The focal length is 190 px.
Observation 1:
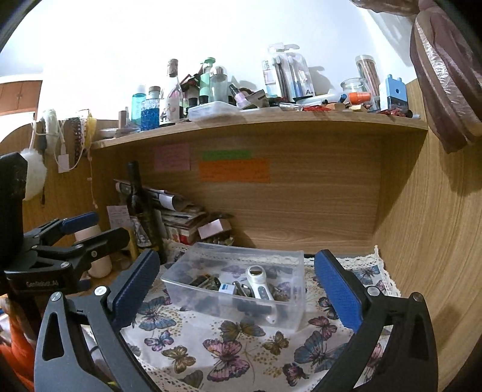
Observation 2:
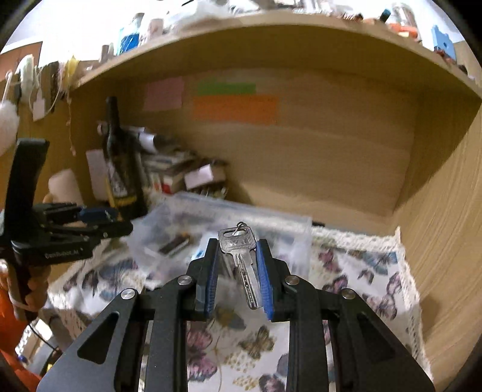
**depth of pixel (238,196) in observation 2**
The depth is 0.470 m.

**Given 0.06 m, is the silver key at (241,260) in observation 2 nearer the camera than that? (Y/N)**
N

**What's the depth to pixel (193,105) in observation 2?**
Looks like 0.401 m.

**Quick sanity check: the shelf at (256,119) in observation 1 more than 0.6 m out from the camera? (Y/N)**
N

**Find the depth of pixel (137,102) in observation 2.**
0.447 m, roughly.

